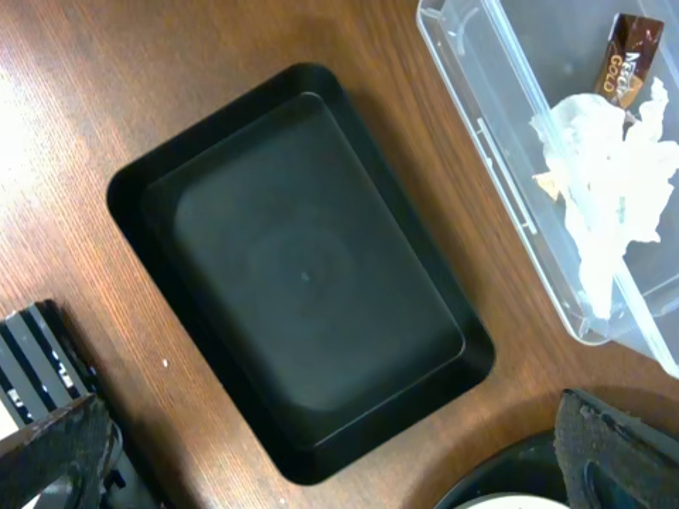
(1) What's the camera depth reading for the surface at column 337, row 57?
[a] 7.6 inches
[b] 4.0 inches
[c] 14.2 inches
Solution: [c] 14.2 inches
(2) 4 inches — is the surface at column 631, row 471 closer than that to the camera?
[a] Yes
[b] No
Solution: [a] Yes
(3) How far off is the brown wrapper located at column 628, row 64 from whoever took this picture?
[a] 6.5 inches
[b] 3.0 inches
[c] 14.1 inches
[d] 30.4 inches
Solution: [c] 14.1 inches
(4) From where this photo was taken, how far away is the surface at column 560, row 84?
[a] 6.8 inches
[b] 14.8 inches
[c] 32.4 inches
Solution: [b] 14.8 inches
(5) In three-dimensional space, how far apart are the brown wrapper located at column 628, row 64 and the surface at column 20, row 276?
[a] 9.5 inches
[b] 19.7 inches
Solution: [b] 19.7 inches
(6) Depth of the surface at column 88, row 185 from the viewer?
[a] 4.8 inches
[b] 13.8 inches
[c] 8.1 inches
Solution: [b] 13.8 inches
(7) what's the real distance the surface at column 21, row 313 to the surface at column 560, row 84
[a] 18.0 inches
[b] 28.7 inches
Solution: [a] 18.0 inches
(8) Quick one: depth of the surface at column 659, row 378?
[a] 15.7 inches
[b] 29.7 inches
Solution: [a] 15.7 inches
